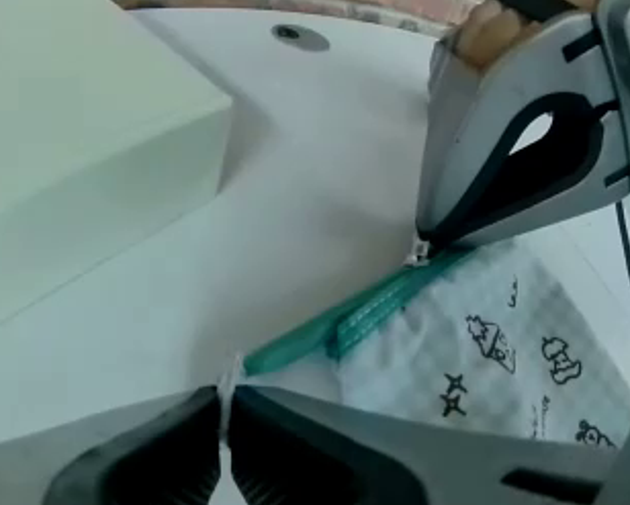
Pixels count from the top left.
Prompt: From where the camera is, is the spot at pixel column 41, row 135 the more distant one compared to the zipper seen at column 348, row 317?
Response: nope

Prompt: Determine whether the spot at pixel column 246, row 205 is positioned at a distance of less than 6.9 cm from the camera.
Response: nope

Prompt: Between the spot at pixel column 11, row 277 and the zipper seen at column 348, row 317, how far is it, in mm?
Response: 119

